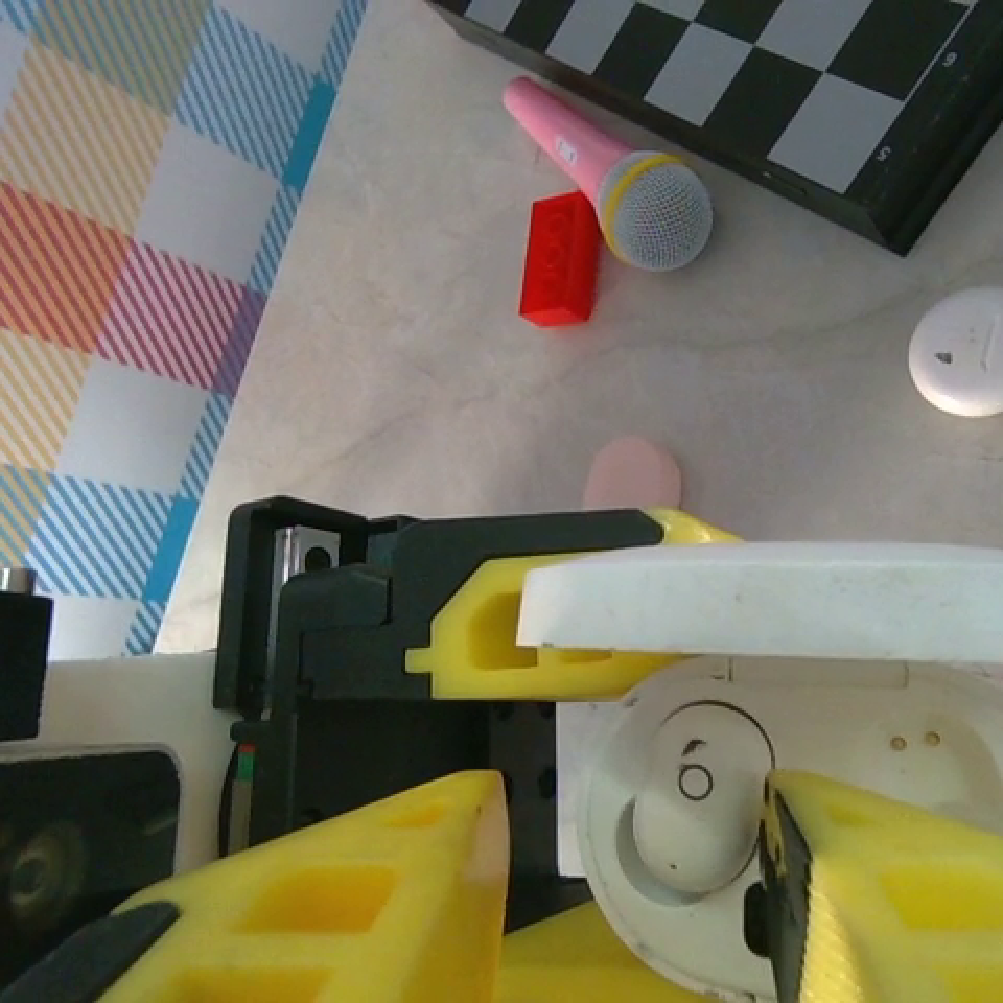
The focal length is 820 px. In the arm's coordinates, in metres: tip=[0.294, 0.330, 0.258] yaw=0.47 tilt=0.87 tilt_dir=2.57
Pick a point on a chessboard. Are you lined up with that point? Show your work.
Chessboard: at (799, 84)
Where the gripper would land, going straight down: (663, 808)
Error right in the picture ≈ -0.031 m, ignoring height (the point only appears right of the landing spot because of the viewpoint)
Error up in the picture ≈ 0.264 m
Picture right, in the arm's axes = (cos(yaw), sin(yaw)) = (cos(0.47), sin(0.47)) = (0.892, 0.453)
Picture up, in the arm's axes = (-sin(yaw), cos(yaw)) = (-0.453, 0.892)
Move = error right · picture right + error up · picture up = -0.031 · (0.892, 0.453) + 0.264 · (-0.453, 0.892) = (-0.147, 0.221) m
New position = tip + move = (0.294, 0.330) + (-0.147, 0.221) = (0.147, 0.551) m
Length of the move = √((-0.147)² + 0.221²) = 0.265 m
Lined up (within 0.02 m)? 0.265 ≥ 0.02, so no
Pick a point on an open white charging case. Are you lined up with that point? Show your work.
Open white charging case: at (924, 763)
Where the gripper would land, going straight down: (663, 808)
Error right in the picture ≈ 0.029 m
Error up in the picture ≈ 0.006 m
Picture right, in the arm's axes = (cos(yaw), sin(yaw)) = (cos(0.47), sin(0.47)) = (0.892, 0.453)
Picture up, in the arm's axes = (-sin(yaw), cos(yaw)) = (-0.453, 0.892)
Move = error right · picture right + error up · picture up = 0.029 · (0.892, 0.453) + 0.006 · (-0.453, 0.892) = (0.023, 0.018) m
New position = tip + move = (0.294, 0.330) + (0.023, 0.018) = (0.317, 0.348) m
Length of the move = √(0.023² + 0.018²) = 0.029 m
Lined up (within 0.02 m)? 0.029 ≥ 0.02, so no
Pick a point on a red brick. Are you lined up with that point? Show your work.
Red brick: at (558, 262)
Where the gripper would land, going straight down: (663, 808)
Error right in the picture ≈ -0.168 m
Error up in the picture ≈ 0.238 m
Picture right, in the arm's axes = (cos(yaw), sin(yaw)) = (cos(0.47), sin(0.47)) = (0.892, 0.453)
Picture up, in the arm's axes = (-sin(yaw), cos(yaw)) = (-0.453, 0.892)
Move = error right · picture right + error up · picture up = -0.168 · (0.892, 0.453) + 0.238 · (-0.453, 0.892) = (-0.258, 0.136) m
New position = tip + move = (0.294, 0.330) + (-0.258, 0.136) = (0.036, 0.466) m
Length of the move = √((-0.258)² + 0.136²) = 0.292 m
Lined up (within 0.02 m)? 0.292 ≥ 0.02, so no
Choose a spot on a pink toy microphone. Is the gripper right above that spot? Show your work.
Pink toy microphone: at (611, 184)
Where the gripper would land, going straight down: (663, 808)
Error right in the picture ≈ -0.119 m
Error up in the picture ≈ 0.247 m
Picture right, in the arm's axes = (cos(yaw), sin(yaw)) = (cos(0.47), sin(0.47)) = (0.892, 0.453)
Picture up, in the arm's axes = (-sin(yaw), cos(yaw)) = (-0.453, 0.892)
Move = error right · picture right + error up · picture up = -0.119 · (0.892, 0.453) + 0.247 · (-0.453, 0.892) = (-0.218, 0.166) m
New position = tip + move = (0.294, 0.330) + (-0.218, 0.166) = (0.076, 0.496) m
Length of the move = √((-0.218)² + 0.166²) = 0.274 m
Lined up (within 0.02 m)? 0.274 ≥ 0.02, so no
